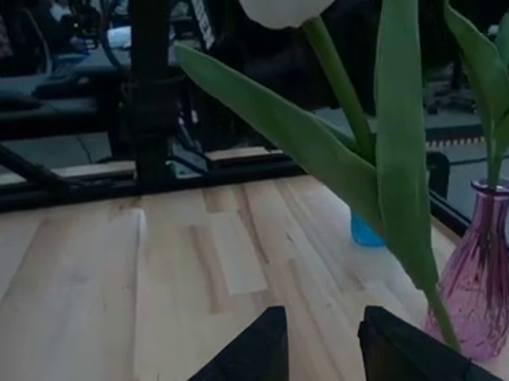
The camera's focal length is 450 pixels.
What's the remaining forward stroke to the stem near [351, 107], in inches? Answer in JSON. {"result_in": 1.1}
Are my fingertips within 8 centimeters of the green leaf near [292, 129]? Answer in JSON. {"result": true}
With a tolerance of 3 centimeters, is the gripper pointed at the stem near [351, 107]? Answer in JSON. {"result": false}
